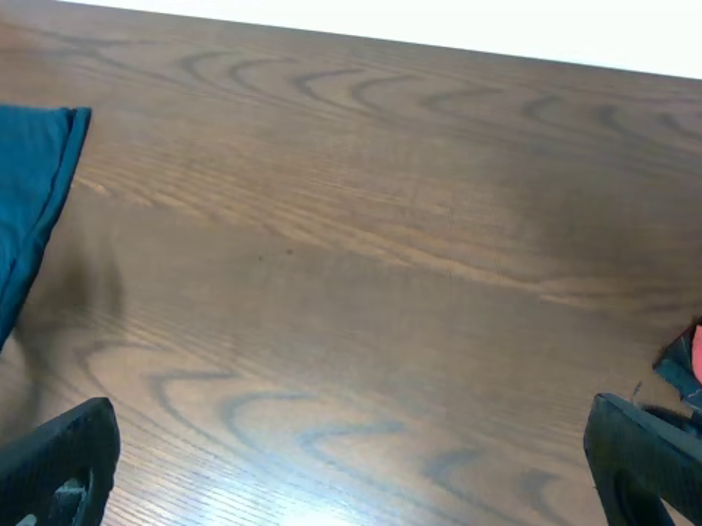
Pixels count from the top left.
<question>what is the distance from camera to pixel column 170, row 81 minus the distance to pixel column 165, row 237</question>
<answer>The camera's distance to pixel column 170, row 81 is greater than its distance to pixel column 165, row 237 by 0.107 m.</answer>
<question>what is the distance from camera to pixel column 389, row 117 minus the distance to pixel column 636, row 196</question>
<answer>The camera's distance to pixel column 389, row 117 is greater than its distance to pixel column 636, row 196 by 0.092 m.</answer>
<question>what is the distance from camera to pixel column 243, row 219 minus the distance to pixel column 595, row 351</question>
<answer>The camera's distance to pixel column 243, row 219 is greater than its distance to pixel column 595, row 351 by 0.119 m.</answer>
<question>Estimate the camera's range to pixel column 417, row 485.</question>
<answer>The camera is separated from pixel column 417, row 485 by 0.488 m.</answer>
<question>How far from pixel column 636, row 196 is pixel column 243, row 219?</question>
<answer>Between pixel column 243, row 219 and pixel column 636, row 196, the distance is 0.493 m.</answer>
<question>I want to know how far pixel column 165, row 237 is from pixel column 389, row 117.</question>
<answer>Going straight from pixel column 165, row 237 to pixel column 389, row 117 covers 0.349 m.</answer>
